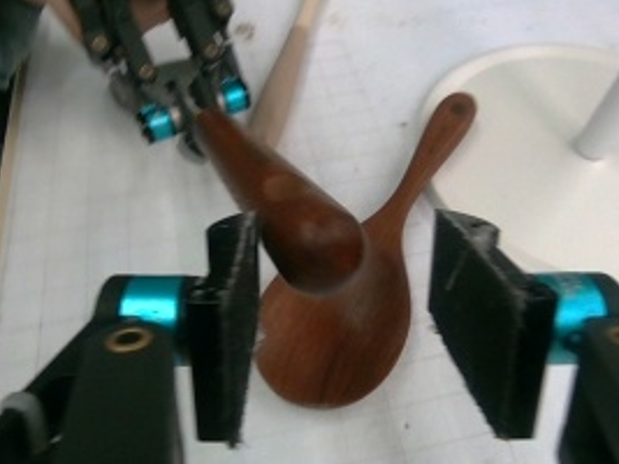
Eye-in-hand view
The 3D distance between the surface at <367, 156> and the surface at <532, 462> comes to nineteen centimetres.
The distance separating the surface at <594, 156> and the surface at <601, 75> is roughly eight centimetres.
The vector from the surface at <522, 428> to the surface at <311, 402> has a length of fifteen centimetres.
